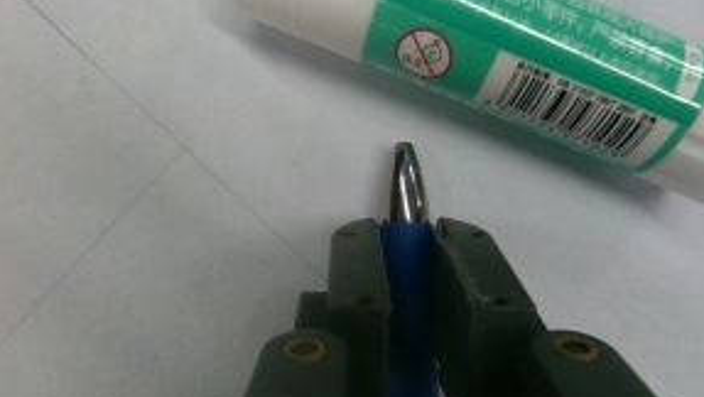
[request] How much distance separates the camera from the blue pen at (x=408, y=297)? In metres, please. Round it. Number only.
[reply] 0.09
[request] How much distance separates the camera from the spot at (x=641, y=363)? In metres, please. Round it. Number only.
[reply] 0.11
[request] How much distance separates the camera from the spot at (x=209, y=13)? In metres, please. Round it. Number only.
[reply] 0.11
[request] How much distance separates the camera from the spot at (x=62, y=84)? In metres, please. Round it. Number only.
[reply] 0.11
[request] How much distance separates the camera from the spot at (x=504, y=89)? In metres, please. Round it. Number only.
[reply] 0.09
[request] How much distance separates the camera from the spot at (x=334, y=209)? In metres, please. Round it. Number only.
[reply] 0.11
